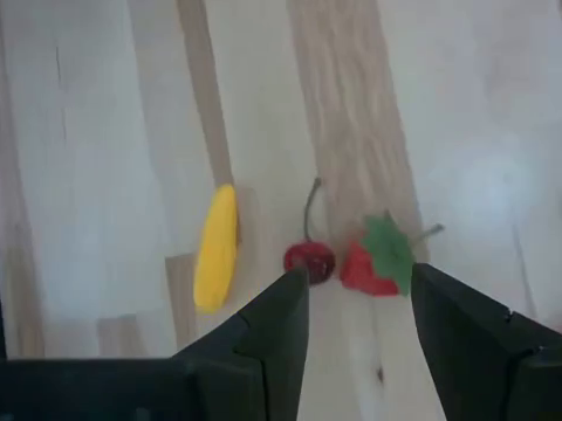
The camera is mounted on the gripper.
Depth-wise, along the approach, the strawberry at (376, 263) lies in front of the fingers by 0.05 m.
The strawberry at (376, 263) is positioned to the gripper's right.
